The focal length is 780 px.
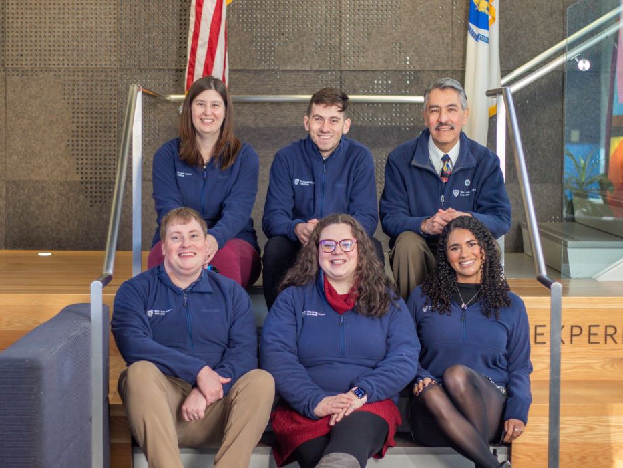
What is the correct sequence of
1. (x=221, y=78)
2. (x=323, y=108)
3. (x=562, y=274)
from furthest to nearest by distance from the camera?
(x=221, y=78)
(x=562, y=274)
(x=323, y=108)

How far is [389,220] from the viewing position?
10.5 feet

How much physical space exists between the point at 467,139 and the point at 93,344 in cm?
176

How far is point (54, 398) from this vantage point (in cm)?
224

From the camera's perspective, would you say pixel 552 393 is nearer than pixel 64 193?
Yes

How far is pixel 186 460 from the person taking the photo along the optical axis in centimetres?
261

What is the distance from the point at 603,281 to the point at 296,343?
1753 millimetres

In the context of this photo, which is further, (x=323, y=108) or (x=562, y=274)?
(x=562, y=274)

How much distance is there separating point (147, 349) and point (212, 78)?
124 centimetres

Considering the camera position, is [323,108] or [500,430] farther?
[323,108]

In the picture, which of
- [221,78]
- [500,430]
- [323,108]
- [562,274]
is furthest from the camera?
[221,78]

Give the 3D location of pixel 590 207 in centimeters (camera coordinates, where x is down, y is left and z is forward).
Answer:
(-13, -141, 393)

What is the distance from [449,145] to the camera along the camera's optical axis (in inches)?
128

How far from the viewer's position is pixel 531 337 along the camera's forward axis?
317cm

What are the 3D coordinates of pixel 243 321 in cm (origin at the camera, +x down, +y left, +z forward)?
(30, 23, 266)

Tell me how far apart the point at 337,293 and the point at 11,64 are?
314 centimetres

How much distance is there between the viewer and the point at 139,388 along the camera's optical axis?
7.90 feet

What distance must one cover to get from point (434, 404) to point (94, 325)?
110 centimetres

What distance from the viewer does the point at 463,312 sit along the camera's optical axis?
8.89 ft

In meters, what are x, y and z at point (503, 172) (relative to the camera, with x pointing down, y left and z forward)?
(-0.26, -0.82, 3.36)

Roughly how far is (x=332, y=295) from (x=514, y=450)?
832 millimetres

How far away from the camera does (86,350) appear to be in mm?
2491

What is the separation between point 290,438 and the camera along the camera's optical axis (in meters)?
2.49
